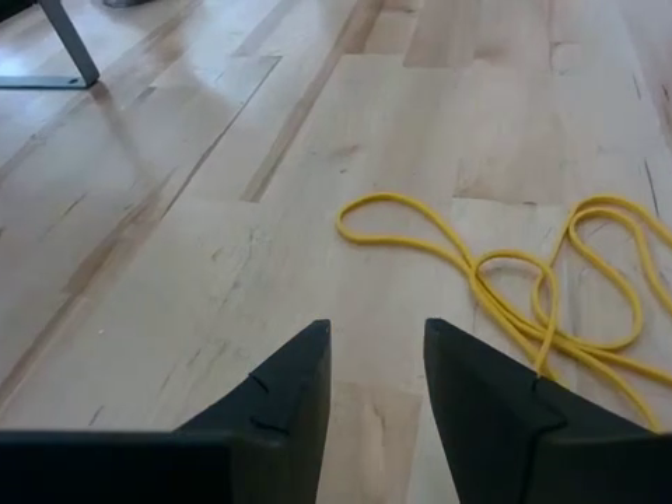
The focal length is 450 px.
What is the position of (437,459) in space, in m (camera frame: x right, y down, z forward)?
(0.026, 0.054, 0.117)

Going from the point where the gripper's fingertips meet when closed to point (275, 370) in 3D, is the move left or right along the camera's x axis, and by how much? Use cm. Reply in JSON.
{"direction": "left", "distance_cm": 2.1}

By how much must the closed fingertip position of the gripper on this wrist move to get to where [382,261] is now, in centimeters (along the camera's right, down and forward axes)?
(0.7, -1.7, 6.3)

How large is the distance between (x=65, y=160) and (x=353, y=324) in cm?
21.1

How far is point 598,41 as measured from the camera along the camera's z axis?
0.886 ft

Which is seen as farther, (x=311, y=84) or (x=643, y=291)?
(x=311, y=84)

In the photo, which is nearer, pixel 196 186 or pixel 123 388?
pixel 123 388

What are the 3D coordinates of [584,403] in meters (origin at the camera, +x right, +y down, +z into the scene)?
(0.036, 0.022, 0.065)

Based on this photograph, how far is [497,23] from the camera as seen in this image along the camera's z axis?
0.31 m

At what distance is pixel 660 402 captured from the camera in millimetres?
119

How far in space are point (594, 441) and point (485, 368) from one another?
0.098 feet

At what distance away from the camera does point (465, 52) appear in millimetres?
285

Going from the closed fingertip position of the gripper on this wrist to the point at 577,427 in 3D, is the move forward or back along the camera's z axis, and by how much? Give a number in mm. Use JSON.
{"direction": "back", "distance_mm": 51}

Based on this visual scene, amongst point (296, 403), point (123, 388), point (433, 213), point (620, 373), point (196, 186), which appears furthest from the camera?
point (196, 186)

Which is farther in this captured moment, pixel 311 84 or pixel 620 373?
pixel 311 84

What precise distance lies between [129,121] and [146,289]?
0.500 feet

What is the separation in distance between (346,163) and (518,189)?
0.08 metres

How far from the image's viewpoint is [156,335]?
16.4 cm

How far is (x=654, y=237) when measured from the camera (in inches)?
6.31

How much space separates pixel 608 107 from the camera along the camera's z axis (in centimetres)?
22.1

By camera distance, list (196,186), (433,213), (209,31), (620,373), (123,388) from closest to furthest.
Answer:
(620,373) → (123,388) → (433,213) → (196,186) → (209,31)

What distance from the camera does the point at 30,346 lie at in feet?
0.55

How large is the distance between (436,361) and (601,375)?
0.06 metres

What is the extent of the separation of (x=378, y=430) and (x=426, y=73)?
22.0 cm

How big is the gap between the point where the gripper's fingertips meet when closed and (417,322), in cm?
4.4

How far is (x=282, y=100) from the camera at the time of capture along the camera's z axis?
0.904 ft

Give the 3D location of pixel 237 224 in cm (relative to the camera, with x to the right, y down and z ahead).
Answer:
(-4.3, -1.2, 20.0)
